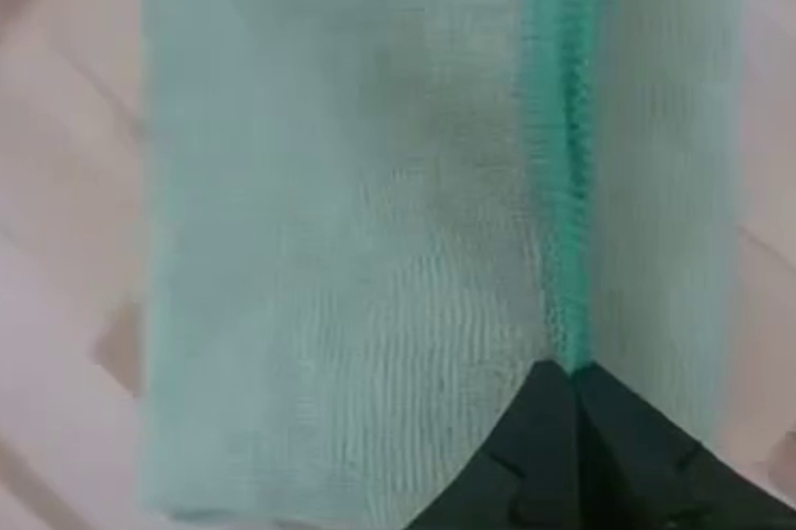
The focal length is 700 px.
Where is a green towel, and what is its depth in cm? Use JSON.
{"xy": [443, 41], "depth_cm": 17.3}
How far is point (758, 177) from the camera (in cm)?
17.0
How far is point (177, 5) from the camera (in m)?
0.184
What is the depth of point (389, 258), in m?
0.176
